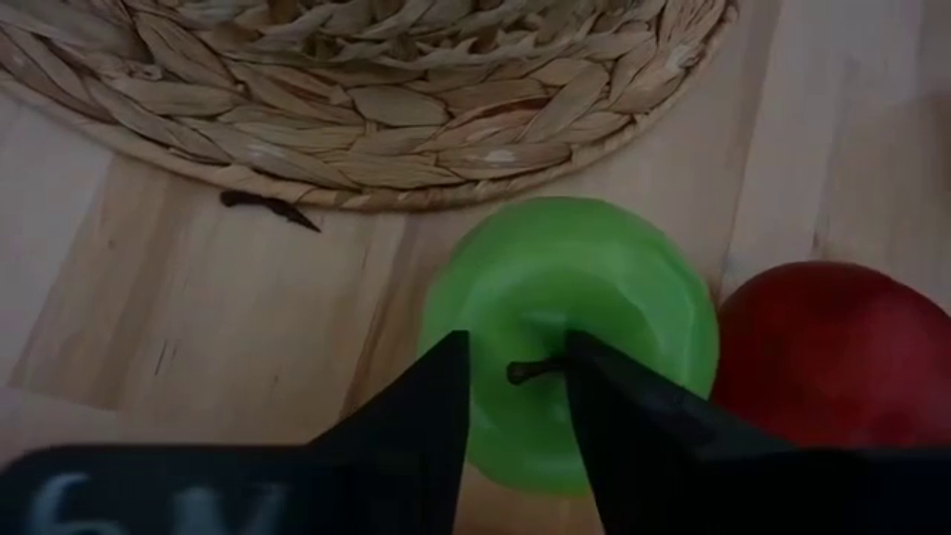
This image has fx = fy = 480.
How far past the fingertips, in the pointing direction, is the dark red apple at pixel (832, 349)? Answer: 1.3 inches
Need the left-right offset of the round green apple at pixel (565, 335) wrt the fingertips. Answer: 0.3 inches right
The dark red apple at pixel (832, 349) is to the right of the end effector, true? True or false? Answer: true
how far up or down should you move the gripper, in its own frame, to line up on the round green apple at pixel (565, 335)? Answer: 0.3 inches up
